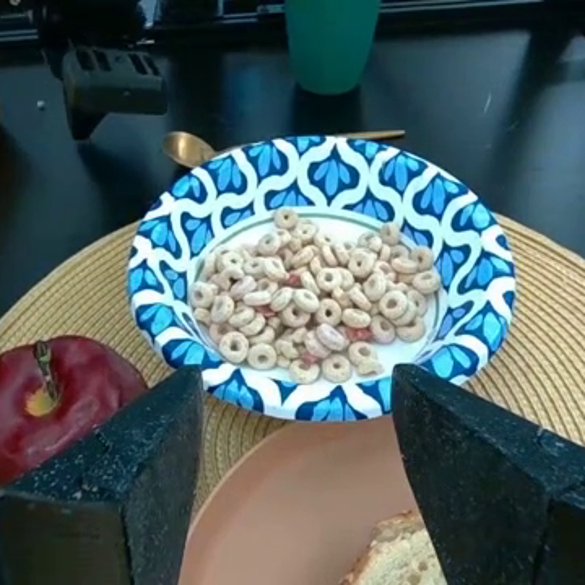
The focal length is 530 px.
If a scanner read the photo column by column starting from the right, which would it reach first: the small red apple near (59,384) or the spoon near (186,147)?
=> The spoon.
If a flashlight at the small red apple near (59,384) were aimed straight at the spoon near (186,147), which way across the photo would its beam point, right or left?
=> Right.
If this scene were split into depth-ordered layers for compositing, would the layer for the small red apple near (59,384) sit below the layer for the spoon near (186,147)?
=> No.
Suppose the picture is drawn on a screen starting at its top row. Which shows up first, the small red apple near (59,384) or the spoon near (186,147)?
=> The spoon.
